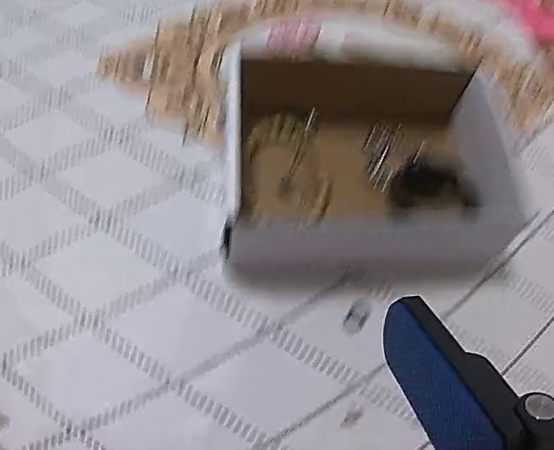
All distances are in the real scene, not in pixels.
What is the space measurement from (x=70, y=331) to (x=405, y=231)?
200mm

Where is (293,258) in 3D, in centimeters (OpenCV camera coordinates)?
(1.0, 2.0, 29.4)

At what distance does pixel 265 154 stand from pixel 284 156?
0.045 ft

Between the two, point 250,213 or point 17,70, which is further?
point 17,70

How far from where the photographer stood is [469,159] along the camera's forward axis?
34.0cm

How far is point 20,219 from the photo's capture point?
11.96 inches

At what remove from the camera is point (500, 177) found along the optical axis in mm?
302

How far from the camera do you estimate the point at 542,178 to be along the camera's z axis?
1.220ft

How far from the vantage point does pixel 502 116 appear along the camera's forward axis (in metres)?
0.301

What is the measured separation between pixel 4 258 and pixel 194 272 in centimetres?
12.4

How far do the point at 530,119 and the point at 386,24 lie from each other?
157 millimetres

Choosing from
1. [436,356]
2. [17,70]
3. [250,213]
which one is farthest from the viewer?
[17,70]

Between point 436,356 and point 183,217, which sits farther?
point 183,217

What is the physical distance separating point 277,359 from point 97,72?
0.841ft

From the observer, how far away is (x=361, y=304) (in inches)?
12.20

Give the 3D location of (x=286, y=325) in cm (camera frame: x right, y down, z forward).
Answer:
(0.7, 6.0, 29.9)

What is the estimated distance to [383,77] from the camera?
1.074 feet

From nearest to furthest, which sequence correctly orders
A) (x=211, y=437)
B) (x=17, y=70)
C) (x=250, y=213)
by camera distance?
(x=211, y=437)
(x=250, y=213)
(x=17, y=70)

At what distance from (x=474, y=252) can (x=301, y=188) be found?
0.124 m

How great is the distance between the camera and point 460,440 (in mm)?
83

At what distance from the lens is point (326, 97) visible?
342 millimetres

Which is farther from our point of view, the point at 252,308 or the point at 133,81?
the point at 133,81

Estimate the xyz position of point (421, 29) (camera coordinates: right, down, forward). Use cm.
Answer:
(14.1, -17.4, 43.2)
